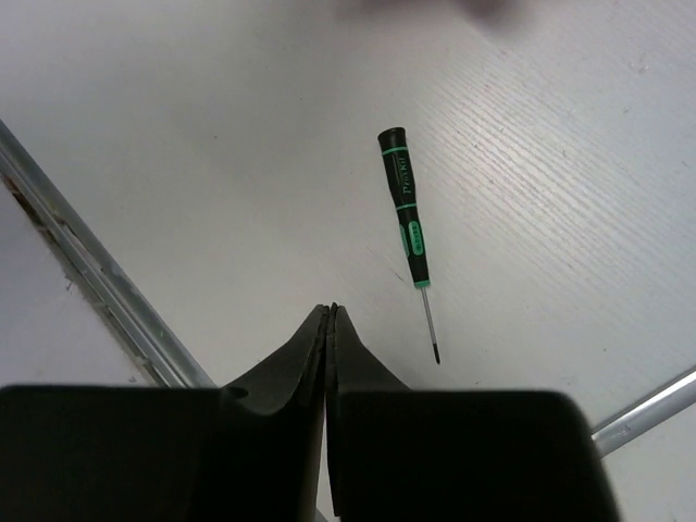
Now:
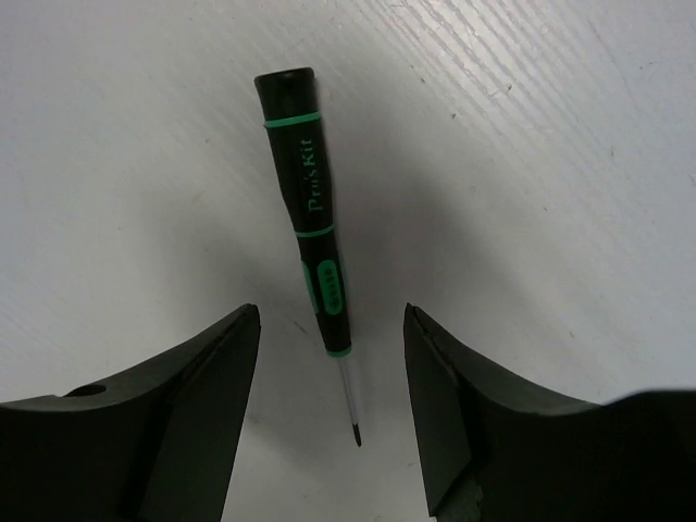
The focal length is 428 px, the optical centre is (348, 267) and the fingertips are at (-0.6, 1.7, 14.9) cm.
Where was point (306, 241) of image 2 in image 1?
[401, 211]
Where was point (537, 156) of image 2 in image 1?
[523, 159]
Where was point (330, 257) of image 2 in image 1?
[415, 220]
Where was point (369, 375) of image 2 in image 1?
[442, 305]
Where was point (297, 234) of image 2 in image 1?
[397, 208]
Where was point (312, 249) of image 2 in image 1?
[405, 215]
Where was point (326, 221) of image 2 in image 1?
[413, 199]
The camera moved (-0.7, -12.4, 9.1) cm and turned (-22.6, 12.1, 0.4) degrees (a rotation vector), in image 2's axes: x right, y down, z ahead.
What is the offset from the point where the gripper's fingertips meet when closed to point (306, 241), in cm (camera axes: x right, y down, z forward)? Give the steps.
Match in image 1: (401, 211)
Lens distortion: small
Without the rotation = (401, 211) rotated by (22.6, -12.1, -0.4) degrees = (309, 19)
Parallax in y = 19 - 241 = -222 px
Pixels from centre = 19 - 267 = -248 px
Depth = (focal length * move down - pixels from centre * move ahead) / parallax = (428 * (-12.4) - (-248) * 9.1) / (-222) = (-5307.2 - (-2256.8)) / (-222) = -3050.4 / (-222) = 13.7 cm
Right of the camera = (x - centre x) * depth / focal length = (306 - 348) * 13.7 / 428 = -1.3 cm
Down from the camera = (y - centre y) * depth / focal length = (241 - 267) * 13.7 / 428 = -0.8 cm
Offset = (right, down, depth) - fingertips = (-1.3, -0.8, 13.7) - (-0.6, 1.7, 14.9) = (-0.7, -2.5, -1.2) cm
If I closed now, would that point be between the fingertips? no
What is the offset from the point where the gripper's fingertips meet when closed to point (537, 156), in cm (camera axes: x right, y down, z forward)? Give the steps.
Match in image 1: (523, 159)
Lens distortion: small
Without the rotation = (523, 159) rotated by (22.6, -12.1, -0.4) degrees = (446, -38)
Parallax in y = -38 - 156 = -194 px
Pixels from centre = -38 - 267 = -305 px
Depth = (focal length * move down - pixels from centre * move ahead) / parallax = (428 * (-12.4) - (-305) * 9.1) / (-194) = (-5307.2 - (-2775.5)) / (-194) = -2531.7 / (-194) = 13.0 cm
Right of the camera = (x - centre x) * depth / focal length = (537 - 348) * 13.0 / 428 = 5.7 cm
Down from the camera = (y - centre y) * depth / focal length = (156 - 267) * 13.0 / 428 = -3.4 cm
Offset = (right, down, depth) - fingertips = (5.7, -3.4, 13.0) - (-0.6, 1.7, 14.9) = (6.3, -5.1, -1.9) cm
If I closed now, would that point be between the fingertips? no
